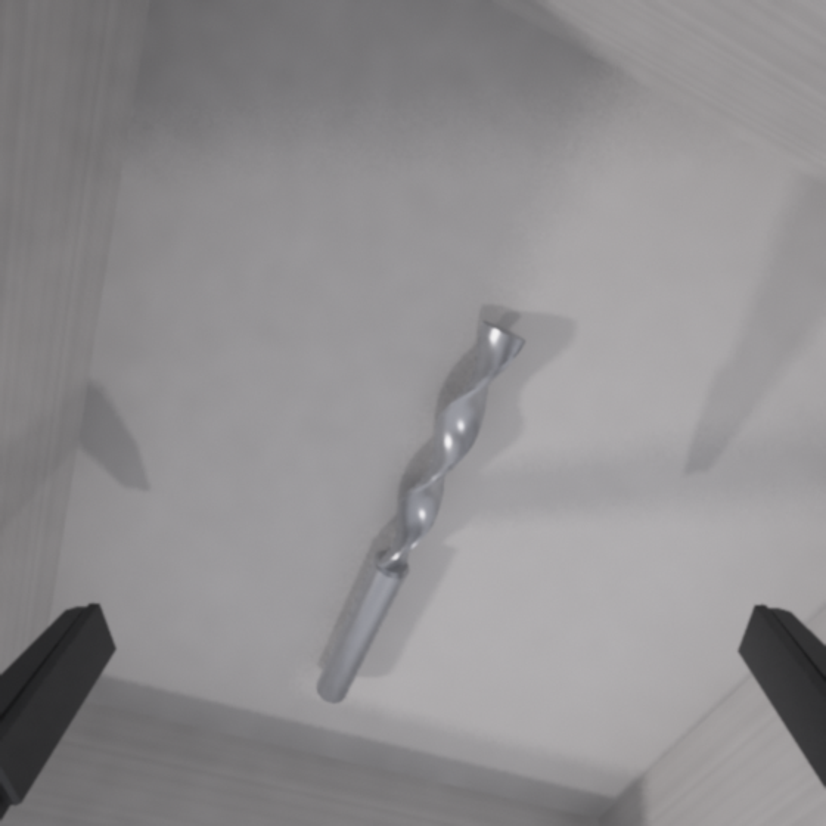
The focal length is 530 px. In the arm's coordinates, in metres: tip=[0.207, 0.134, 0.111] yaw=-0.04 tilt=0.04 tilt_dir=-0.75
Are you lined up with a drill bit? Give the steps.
Drill bit: pixel (416, 514)
Spot straight below the gripper: (420, 538)
Offset right in the image: about 0.000 m
Offset up in the image: about 0.005 m
Image right, in the arm's axes = (cos(yaw), sin(yaw)) = (cos(-0.04), sin(-0.04)) = (0.999, -0.040)
Image up, in the arm's axes = (-sin(yaw), cos(yaw)) = (0.040, 0.999)
Move = offset right * image right + offset up * image up = 0.000 * (0.999, -0.040) + 0.005 * (0.040, 0.999) = (0.000, 0.005) m
New position = tip + move = (0.207, 0.134) + (0.000, 0.005) = (0.207, 0.139) m
Length of the move = sqrt(0.000^2 + 0.005^2) = 0.005 m
Lined up (within 0.02 m)? 0.005 < 0.02, so yes
